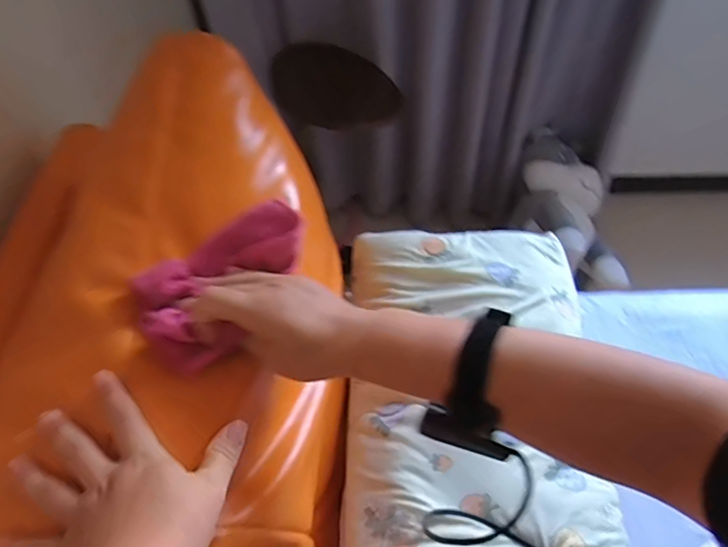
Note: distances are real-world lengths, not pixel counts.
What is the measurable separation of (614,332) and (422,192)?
39.93 inches

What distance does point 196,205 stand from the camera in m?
0.471

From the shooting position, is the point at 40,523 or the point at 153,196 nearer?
the point at 40,523

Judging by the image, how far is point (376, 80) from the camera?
1320 millimetres

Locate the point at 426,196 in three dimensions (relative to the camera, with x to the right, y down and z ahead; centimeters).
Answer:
(21.0, -25.9, 183.1)

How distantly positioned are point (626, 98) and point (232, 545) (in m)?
1.611

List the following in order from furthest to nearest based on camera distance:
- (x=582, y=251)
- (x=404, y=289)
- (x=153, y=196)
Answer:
(x=582, y=251) > (x=404, y=289) > (x=153, y=196)

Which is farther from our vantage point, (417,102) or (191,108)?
(417,102)

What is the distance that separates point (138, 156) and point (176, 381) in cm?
21.3

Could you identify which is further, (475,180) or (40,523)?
(475,180)

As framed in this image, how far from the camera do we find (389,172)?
5.794ft

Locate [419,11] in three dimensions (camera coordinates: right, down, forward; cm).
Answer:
(14.1, -65.9, 136.3)

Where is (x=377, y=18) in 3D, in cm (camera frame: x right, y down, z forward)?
(3.4, -65.0, 138.5)

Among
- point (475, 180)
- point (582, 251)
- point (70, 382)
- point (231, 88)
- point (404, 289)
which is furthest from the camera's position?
point (475, 180)

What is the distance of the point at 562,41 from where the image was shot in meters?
1.490

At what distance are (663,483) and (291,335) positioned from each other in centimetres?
24.4

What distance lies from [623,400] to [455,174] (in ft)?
4.963

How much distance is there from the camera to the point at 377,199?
1846 mm

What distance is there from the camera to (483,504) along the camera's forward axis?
1.688ft

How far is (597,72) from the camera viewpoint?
1.511 m

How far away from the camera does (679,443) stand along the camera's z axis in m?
0.301

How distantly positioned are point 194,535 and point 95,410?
0.119 m

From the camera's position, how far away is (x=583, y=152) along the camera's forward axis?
1.764 m
